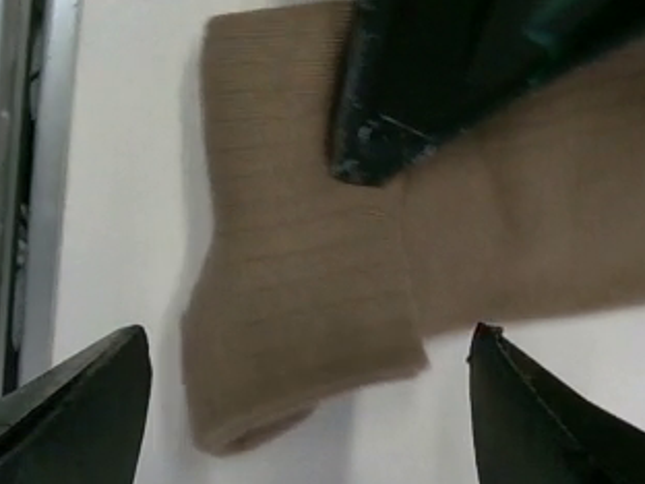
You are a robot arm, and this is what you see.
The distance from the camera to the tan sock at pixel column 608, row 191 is 20 cm.
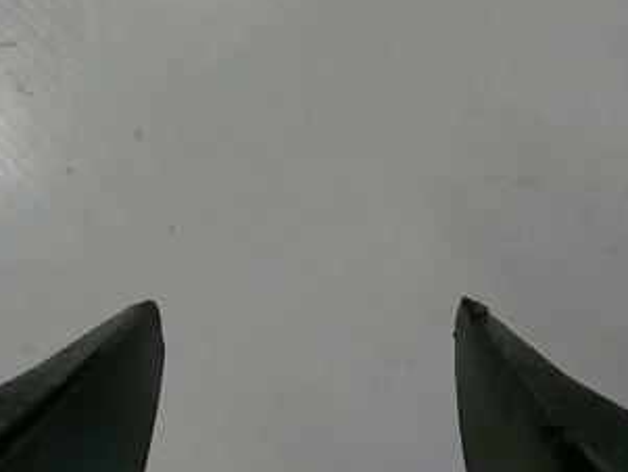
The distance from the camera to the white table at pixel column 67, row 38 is 33 cm.
